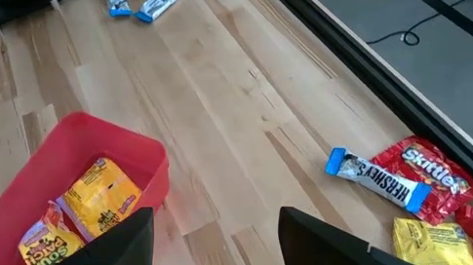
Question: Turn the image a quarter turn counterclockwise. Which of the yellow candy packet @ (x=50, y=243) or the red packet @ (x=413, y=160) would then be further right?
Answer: the yellow candy packet

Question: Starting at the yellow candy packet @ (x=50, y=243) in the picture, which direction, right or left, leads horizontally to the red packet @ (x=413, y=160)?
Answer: right

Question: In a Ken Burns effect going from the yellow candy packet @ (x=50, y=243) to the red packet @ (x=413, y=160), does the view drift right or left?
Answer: right

